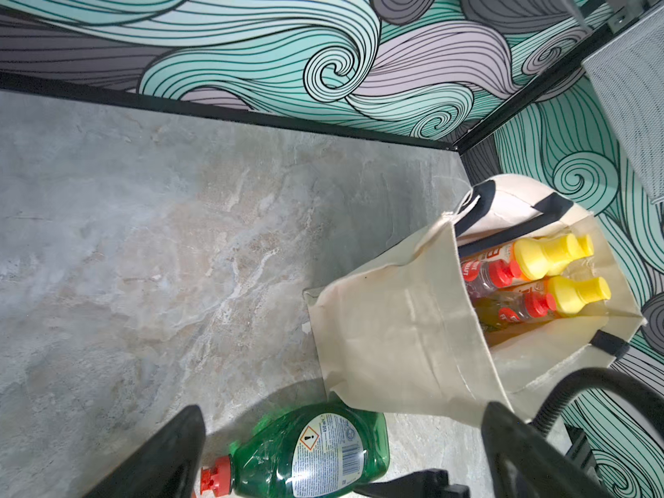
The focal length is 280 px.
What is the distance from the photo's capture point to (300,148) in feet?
1.593

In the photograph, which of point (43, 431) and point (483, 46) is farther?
point (483, 46)

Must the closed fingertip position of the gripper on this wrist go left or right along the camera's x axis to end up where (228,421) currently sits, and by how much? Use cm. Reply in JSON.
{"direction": "left", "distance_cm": 11.8}

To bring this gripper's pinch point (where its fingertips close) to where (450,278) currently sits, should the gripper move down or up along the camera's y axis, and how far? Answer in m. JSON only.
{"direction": "up", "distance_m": 0.032}

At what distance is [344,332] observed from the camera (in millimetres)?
324

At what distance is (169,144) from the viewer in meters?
0.378

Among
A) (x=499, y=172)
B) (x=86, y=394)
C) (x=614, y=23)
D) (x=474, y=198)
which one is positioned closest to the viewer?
(x=474, y=198)

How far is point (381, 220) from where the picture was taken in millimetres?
526

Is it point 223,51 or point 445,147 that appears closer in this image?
point 223,51

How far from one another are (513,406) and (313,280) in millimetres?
275

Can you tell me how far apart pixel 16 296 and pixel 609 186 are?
928mm

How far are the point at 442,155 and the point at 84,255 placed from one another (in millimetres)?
720

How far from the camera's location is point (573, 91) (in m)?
0.589

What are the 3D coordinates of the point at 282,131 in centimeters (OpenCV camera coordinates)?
(-8.2, -18.5, 47.8)

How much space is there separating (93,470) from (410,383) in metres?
0.291

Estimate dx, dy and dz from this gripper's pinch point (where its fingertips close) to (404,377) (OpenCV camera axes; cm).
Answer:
(6.4, 6.0, 16.1)

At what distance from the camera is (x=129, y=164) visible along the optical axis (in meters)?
0.347

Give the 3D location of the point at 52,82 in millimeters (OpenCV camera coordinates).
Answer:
(-327, -182, 343)

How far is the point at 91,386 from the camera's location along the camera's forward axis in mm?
269

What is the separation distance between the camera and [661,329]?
0.515m

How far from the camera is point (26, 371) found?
0.253 m

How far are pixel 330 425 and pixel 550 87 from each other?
788mm

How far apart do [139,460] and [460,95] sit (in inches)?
29.11

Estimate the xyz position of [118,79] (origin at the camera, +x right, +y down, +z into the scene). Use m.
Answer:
(-0.274, -0.204, 0.374)

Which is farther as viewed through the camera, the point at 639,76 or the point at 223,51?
the point at 639,76

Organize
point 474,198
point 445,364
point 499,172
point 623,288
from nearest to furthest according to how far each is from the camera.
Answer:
point 445,364 → point 474,198 → point 623,288 → point 499,172

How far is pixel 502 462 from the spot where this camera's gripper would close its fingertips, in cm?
5.0
